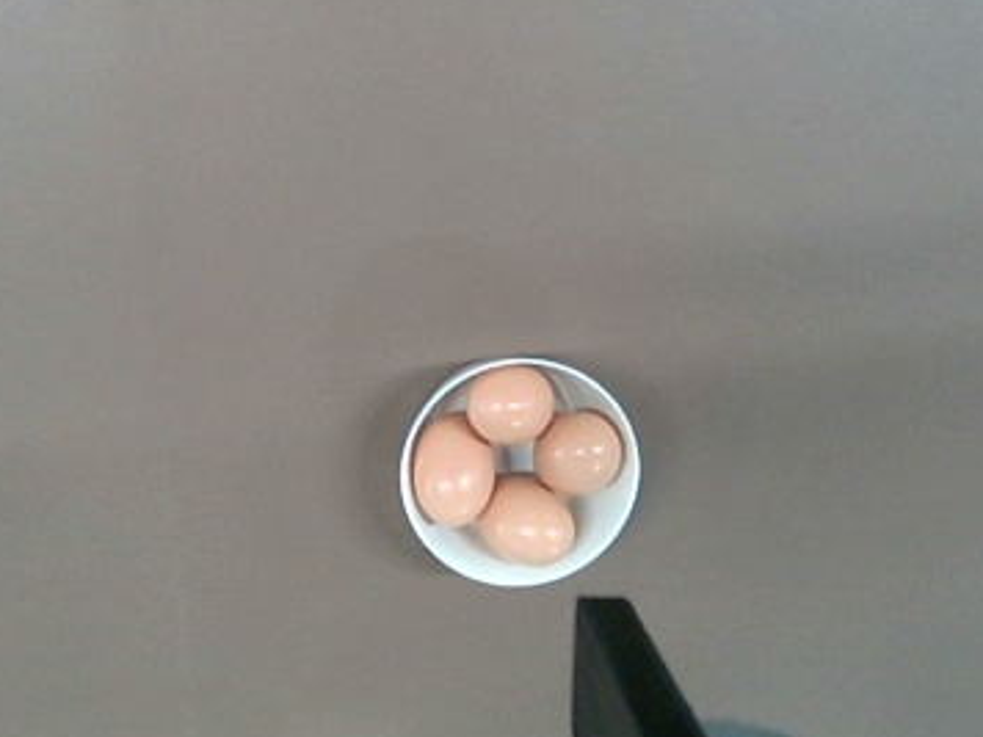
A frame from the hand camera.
required lateral move for the bowl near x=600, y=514 = right
the egg near x=528, y=523 ahead of fingertips along the gripper's pointing direction = 34.4 centimeters
the bowl forward separation from the gripper tips along the tool axis = 35.8 centimeters
side shift to align with the egg near x=528, y=523 = right by 10.6 centimeters
